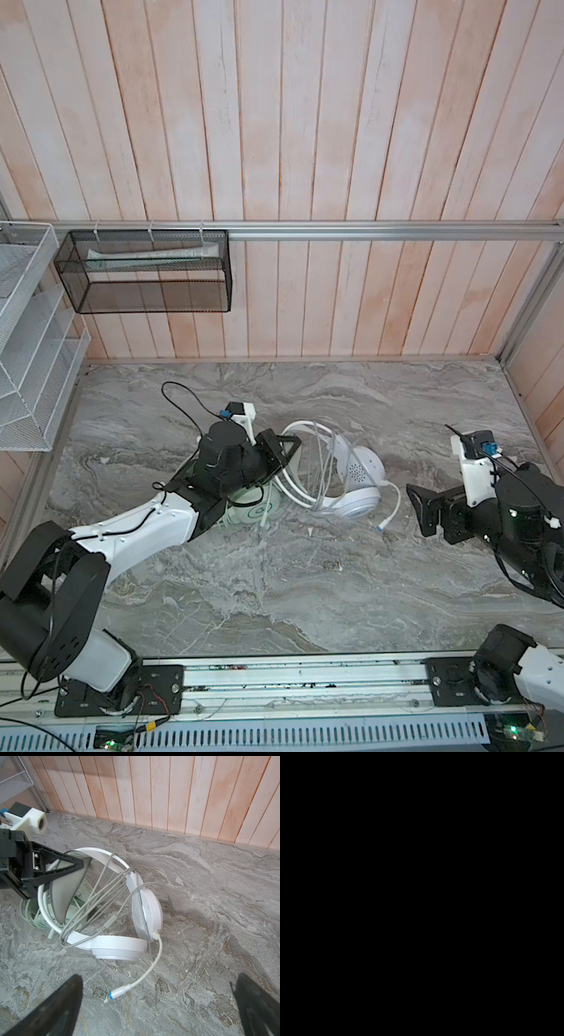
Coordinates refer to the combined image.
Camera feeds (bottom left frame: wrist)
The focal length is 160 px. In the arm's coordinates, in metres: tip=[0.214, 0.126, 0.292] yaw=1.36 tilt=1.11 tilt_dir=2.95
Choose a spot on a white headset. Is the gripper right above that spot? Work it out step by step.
White headset: pixel (119, 948)
Going straight down, the gripper lands at: (163, 1007)
Gap right in the image ≈ -0.056 m
Gap up in the image ≈ 0.057 m
Image right, in the arm's axes = (cos(yaw), sin(yaw)) = (cos(1.36), sin(1.36)) = (0.209, 0.978)
Image up, in the arm's axes = (-sin(yaw), cos(yaw)) = (-0.978, 0.209)
Move = gap right * image right + gap up * image up = -0.056 * (0.209, 0.978) + 0.057 * (-0.978, 0.209) = (-0.067, -0.043) m
New position = tip + move = (0.214, 0.126) + (-0.067, -0.043) = (0.147, 0.083) m
Length of the move = sqrt((-0.067)^2 + (-0.043)^2) = 0.080 m
Lined up (within 0.02 m)? 0.080 >= 0.02, so no
